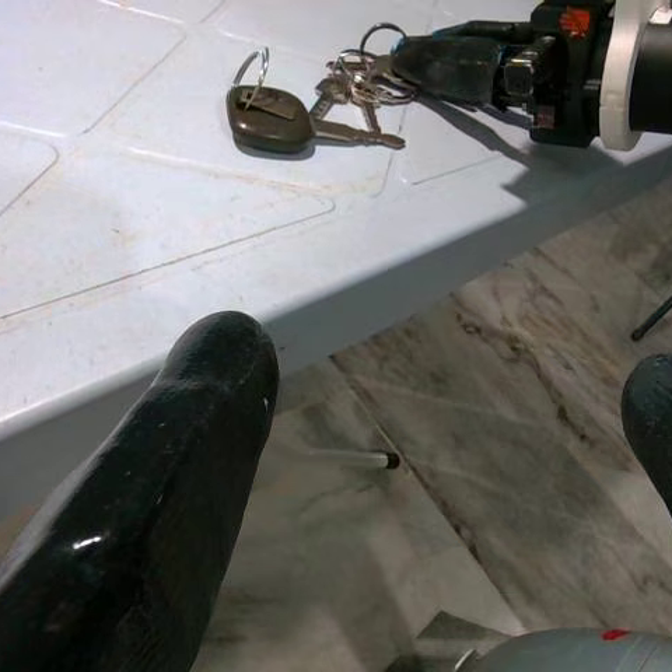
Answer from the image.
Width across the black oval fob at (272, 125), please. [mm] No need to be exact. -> ~31 mm.
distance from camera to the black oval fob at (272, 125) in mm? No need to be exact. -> ~222 mm.
